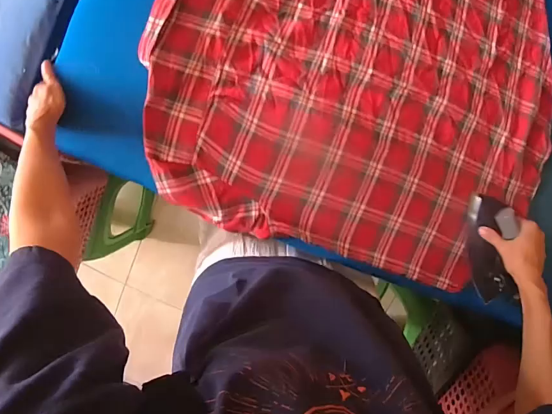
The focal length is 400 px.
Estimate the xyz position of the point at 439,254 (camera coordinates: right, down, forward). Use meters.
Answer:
(0.291, 0.089, 0.659)

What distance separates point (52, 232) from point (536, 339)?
1.888ft

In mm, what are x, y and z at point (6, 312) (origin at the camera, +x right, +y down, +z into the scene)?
(-185, 81, 224)

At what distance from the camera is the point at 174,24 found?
0.531 metres

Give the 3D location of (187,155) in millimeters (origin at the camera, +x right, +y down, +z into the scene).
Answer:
(-137, -79, 598)

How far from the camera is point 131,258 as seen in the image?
1.432m

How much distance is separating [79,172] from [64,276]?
459 mm

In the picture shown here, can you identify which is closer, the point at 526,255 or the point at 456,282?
the point at 526,255

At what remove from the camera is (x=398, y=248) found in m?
0.647

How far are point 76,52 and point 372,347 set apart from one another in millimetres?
599

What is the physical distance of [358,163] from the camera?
2.032ft

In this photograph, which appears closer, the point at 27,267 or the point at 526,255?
the point at 27,267

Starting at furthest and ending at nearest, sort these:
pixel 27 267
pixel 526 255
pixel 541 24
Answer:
pixel 541 24 → pixel 526 255 → pixel 27 267

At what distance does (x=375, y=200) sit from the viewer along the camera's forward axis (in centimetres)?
62.9

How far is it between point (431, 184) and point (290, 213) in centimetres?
23.9

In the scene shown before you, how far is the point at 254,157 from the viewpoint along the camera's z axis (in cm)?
60.4

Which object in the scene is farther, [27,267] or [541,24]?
[541,24]

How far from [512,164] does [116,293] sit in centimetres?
141.5

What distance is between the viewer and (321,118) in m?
0.589

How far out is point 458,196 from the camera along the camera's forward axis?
2.058ft

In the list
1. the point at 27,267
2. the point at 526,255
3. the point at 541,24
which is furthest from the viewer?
the point at 541,24

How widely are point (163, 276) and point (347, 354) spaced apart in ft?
4.500

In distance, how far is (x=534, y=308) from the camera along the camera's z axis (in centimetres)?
44.2
